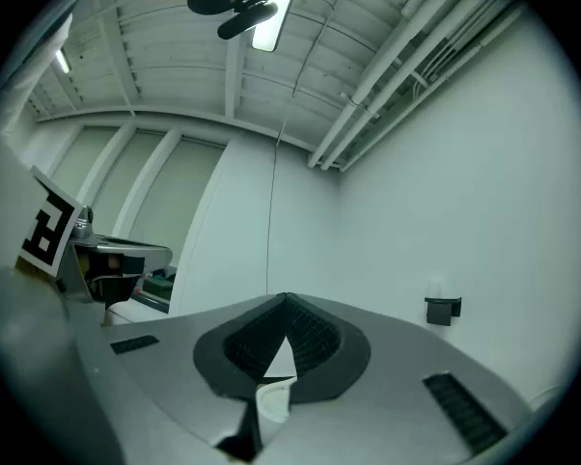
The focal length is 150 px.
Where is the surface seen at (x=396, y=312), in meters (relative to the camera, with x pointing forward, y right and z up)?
(0.813, 0.725, -0.556)

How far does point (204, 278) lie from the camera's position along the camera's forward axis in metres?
1.15

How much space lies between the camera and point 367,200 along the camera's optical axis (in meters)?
1.32

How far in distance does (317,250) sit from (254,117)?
1.74 m

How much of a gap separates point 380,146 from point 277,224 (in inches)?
53.03

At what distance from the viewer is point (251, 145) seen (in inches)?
62.39

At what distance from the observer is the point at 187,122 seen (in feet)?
4.44

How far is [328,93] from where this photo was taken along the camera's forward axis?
110.0 cm

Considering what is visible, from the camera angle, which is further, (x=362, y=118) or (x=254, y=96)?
(x=254, y=96)

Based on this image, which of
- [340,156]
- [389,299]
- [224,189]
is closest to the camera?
[389,299]

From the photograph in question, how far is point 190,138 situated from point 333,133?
1810 mm

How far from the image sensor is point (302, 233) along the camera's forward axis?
1.55 m

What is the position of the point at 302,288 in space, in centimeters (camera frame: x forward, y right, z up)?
(141.9, 12.2, -57.0)

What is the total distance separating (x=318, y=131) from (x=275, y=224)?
128.9cm

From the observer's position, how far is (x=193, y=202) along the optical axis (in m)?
1.38

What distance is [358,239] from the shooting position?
1.36m

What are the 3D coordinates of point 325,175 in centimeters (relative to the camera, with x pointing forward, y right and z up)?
(183.9, 47.5, 76.8)

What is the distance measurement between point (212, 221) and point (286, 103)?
4.926 feet

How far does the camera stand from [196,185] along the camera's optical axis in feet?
4.66

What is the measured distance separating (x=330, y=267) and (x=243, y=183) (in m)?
1.31

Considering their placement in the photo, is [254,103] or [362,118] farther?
[254,103]

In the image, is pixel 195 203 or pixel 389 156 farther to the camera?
pixel 195 203

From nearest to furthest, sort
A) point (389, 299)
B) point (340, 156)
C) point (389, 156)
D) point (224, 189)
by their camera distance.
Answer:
1. point (389, 299)
2. point (389, 156)
3. point (224, 189)
4. point (340, 156)
